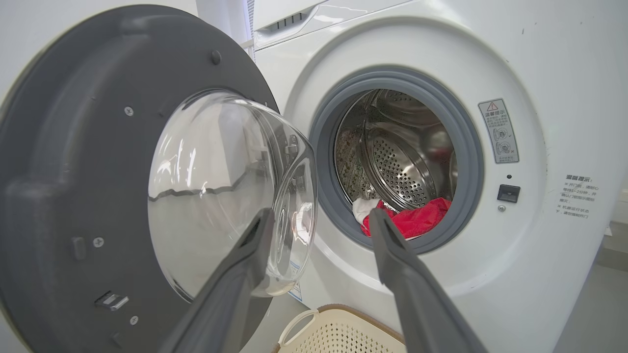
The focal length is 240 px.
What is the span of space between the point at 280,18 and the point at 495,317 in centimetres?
64.6

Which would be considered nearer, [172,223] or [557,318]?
[172,223]

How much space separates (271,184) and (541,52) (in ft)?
1.122

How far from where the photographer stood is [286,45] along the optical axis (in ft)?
1.572

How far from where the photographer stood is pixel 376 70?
38.6cm

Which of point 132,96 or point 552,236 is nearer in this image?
point 132,96

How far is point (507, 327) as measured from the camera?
34.2 centimetres

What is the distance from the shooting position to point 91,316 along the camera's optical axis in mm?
169

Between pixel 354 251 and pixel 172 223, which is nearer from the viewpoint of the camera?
pixel 172 223

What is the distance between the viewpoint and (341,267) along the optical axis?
1.860 ft

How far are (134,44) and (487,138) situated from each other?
0.407 m

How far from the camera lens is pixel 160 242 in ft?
0.762

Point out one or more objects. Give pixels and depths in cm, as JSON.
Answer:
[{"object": "grey gasket", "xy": [324, 146], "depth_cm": 54.7}, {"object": "washer", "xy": [539, 73], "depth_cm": 24.3}, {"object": "door", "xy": [74, 171], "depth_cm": 16.3}, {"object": "basket", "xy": [338, 333], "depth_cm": 59.1}, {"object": "steel drum", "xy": [402, 167], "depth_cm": 79.2}]

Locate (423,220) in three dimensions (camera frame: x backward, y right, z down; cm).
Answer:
(-45.7, 21.5, 4.9)

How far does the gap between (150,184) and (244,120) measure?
0.135 meters

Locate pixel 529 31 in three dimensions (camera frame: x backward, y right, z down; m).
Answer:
(-0.238, 0.231, -0.173)

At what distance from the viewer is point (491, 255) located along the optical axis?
0.346 m

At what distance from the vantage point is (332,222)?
562 millimetres
